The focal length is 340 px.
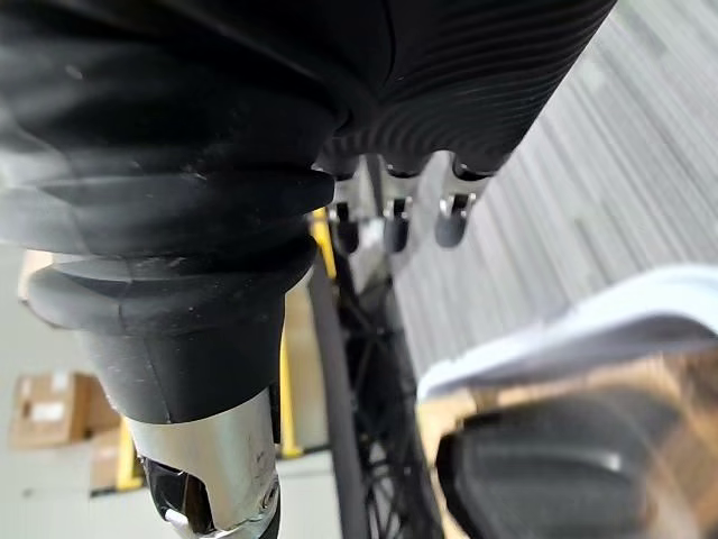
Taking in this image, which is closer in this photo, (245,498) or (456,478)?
(245,498)

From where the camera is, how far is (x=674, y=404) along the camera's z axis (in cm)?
19.1

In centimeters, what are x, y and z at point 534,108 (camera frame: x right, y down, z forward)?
(4.4, -4.2, 8.2)

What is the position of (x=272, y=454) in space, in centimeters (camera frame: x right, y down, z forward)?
(-1.7, 3.7, 7.4)

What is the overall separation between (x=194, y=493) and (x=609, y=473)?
274 millimetres

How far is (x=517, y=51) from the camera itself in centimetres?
6.0

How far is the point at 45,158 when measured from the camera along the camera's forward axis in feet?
0.14

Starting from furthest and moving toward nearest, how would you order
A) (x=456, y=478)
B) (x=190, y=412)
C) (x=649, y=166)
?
(x=649, y=166), (x=456, y=478), (x=190, y=412)

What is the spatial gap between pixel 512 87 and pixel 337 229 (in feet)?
0.29

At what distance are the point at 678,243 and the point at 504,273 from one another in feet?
1.41

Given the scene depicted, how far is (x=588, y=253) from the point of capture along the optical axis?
2.473 ft

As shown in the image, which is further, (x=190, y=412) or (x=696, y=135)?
(x=696, y=135)

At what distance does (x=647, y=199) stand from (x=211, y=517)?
84.2 cm

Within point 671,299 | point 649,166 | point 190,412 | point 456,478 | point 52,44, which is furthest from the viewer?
point 649,166

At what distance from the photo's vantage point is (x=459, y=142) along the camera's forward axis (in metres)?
0.09

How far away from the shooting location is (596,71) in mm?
696

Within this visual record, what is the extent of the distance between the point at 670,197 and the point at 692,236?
8.0 cm

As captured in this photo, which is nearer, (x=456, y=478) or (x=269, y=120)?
(x=269, y=120)

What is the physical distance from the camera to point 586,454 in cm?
24.1

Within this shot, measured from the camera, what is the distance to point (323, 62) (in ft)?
0.16

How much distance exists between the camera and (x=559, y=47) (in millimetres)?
61

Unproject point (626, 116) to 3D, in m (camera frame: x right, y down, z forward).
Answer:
(0.535, -0.323, 0.652)
